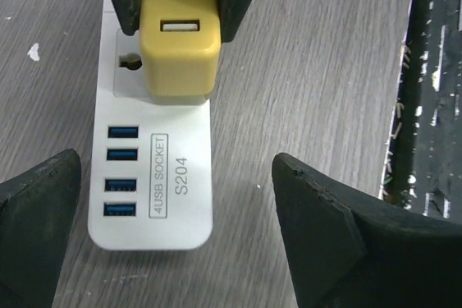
Does the right side of the frame lie nearer to the white power strip than the left side does?
=> no
Would the centre of the photo get closer to the white power strip if the white power strip were nudged slightly leftward?
=> no
To crop the white power strip out of the photo while keeping the yellow USB plug, which edge should you trim from: bottom or top?
=> bottom
